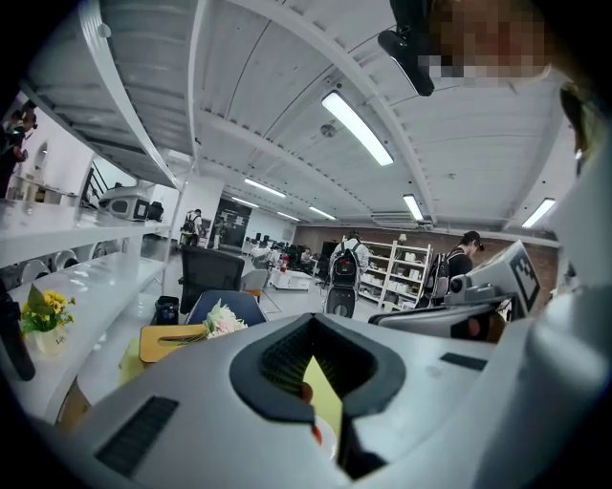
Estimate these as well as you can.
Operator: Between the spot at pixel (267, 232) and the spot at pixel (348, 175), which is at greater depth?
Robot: spot at pixel (267, 232)
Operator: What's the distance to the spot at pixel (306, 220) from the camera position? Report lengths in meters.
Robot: 5.19
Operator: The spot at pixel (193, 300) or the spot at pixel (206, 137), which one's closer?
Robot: spot at pixel (193, 300)
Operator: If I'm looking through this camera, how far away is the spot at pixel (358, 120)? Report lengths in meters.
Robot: 1.16
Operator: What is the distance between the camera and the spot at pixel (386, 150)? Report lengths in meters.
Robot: 1.46
